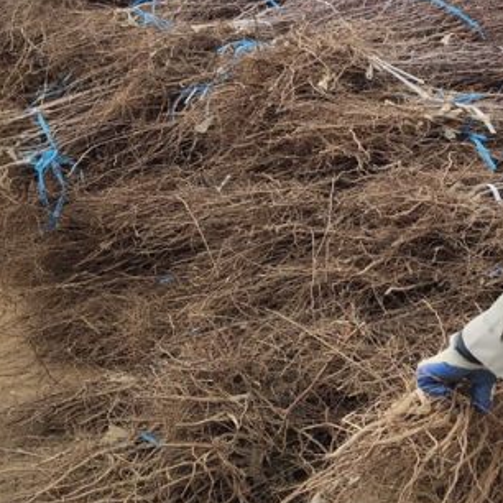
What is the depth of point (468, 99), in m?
3.074
